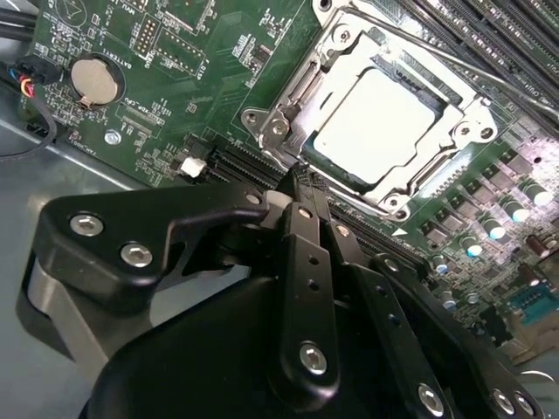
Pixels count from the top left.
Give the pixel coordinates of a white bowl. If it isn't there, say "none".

none

